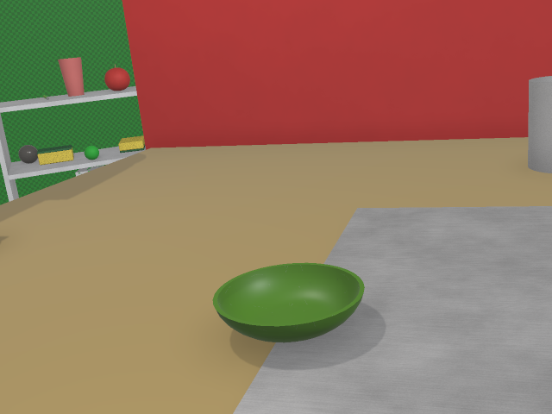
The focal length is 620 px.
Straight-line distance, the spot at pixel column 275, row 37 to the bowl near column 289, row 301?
68.1 cm.
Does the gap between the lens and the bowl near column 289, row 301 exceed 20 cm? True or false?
True.
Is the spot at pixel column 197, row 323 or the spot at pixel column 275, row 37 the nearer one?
The spot at pixel column 197, row 323.
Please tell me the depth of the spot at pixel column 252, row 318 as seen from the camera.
41.6 cm.
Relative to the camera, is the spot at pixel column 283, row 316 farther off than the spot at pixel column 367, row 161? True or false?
False.
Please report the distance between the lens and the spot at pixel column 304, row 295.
43.9 cm.
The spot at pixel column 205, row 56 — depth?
107.8 cm.
